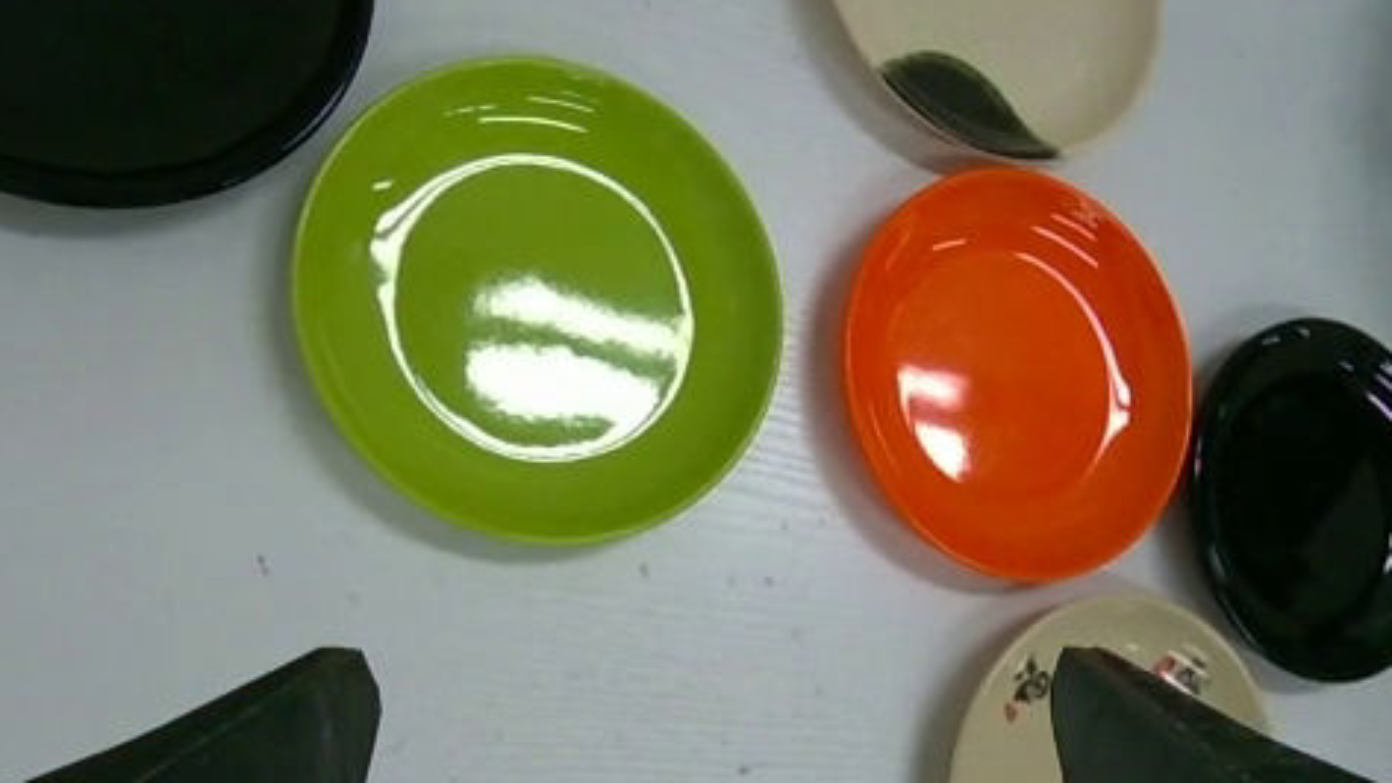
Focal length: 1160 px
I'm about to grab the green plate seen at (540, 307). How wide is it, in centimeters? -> 15.0
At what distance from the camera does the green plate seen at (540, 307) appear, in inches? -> 14.1
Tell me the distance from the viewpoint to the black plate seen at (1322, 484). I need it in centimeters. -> 48.0
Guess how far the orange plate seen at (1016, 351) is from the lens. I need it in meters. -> 0.428
